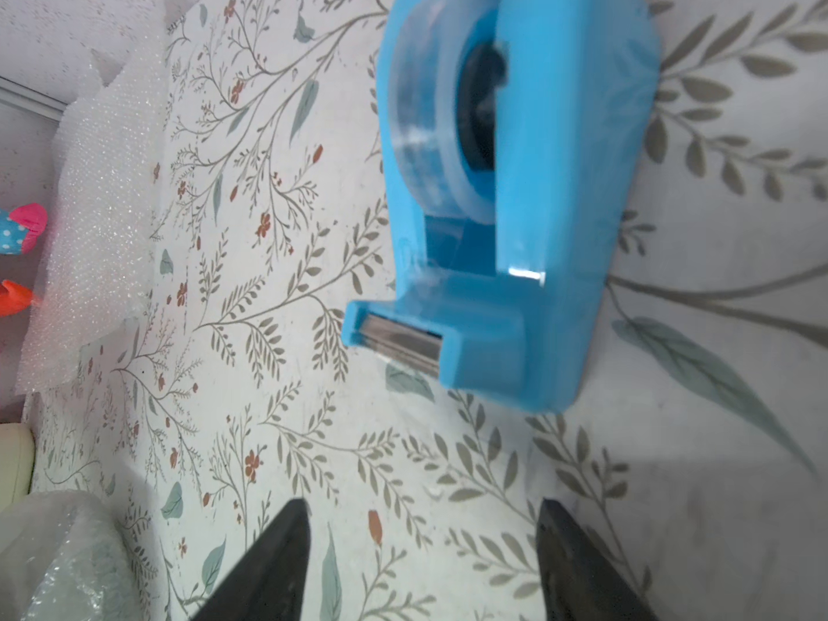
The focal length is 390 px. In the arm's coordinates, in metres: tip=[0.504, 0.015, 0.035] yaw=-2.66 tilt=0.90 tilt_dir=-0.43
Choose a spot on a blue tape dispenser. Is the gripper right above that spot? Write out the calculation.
Blue tape dispenser: at (521, 202)
Where the gripper would land: (473, 504)
Error right in the picture ≈ 0.033 m
Error up in the picture ≈ 0.065 m
Picture right, in the arm's axes = (cos(yaw), sin(yaw)) = (cos(-2.66), sin(-2.66)) = (-0.886, -0.463)
Picture up, in the arm's axes = (-sin(yaw), cos(yaw)) = (0.463, -0.886)
Move = error right × picture right + error up × picture up = 0.033 × (-0.886, -0.463) + 0.065 × (0.463, -0.886) = (0.001, -0.073) m
New position = tip + move = (0.504, 0.015) + (0.001, -0.073) = (0.505, -0.058) m
Distance to move = √(0.001² + (-0.073)²) = 0.073 m
Lined up (within 0.02 m)? 0.073 ≥ 0.02, so no
